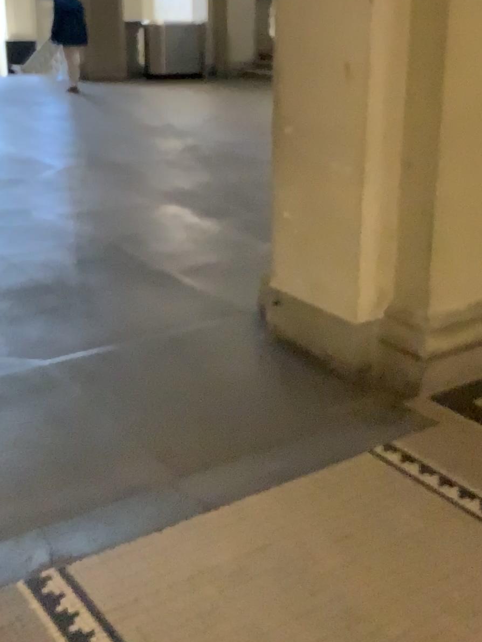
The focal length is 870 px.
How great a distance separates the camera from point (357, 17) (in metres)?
2.93

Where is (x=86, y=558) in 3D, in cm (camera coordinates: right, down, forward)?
(-39, 60, 227)

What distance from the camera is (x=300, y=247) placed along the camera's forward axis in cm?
349

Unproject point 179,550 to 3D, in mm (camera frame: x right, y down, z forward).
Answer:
(-157, 589, 2302)

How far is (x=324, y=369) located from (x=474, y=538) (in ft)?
3.97

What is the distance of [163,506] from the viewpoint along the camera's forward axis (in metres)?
2.50

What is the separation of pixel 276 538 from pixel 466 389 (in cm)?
118

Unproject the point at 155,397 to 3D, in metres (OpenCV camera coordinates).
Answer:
(-0.31, 0.27, 3.19)

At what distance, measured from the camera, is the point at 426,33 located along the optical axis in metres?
2.96

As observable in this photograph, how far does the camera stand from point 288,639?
78.1 inches

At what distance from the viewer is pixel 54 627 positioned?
202cm

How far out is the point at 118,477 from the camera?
8.70ft

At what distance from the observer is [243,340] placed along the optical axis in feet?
12.2

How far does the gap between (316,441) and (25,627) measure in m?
1.15

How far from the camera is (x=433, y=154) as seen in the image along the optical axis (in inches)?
121
